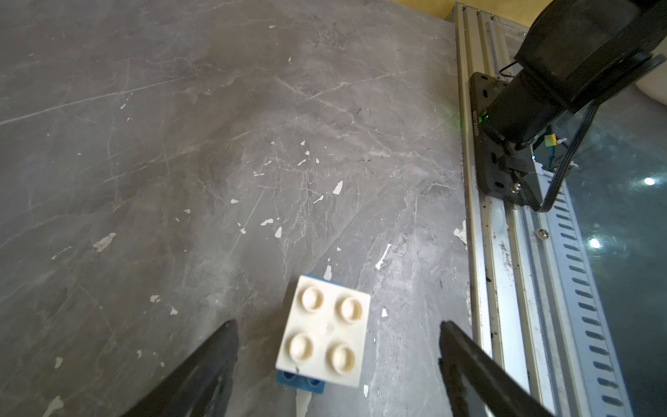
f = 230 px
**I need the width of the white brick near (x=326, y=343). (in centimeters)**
I'd estimate 3.1cm.

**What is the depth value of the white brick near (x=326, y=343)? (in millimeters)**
About 88mm from the camera.

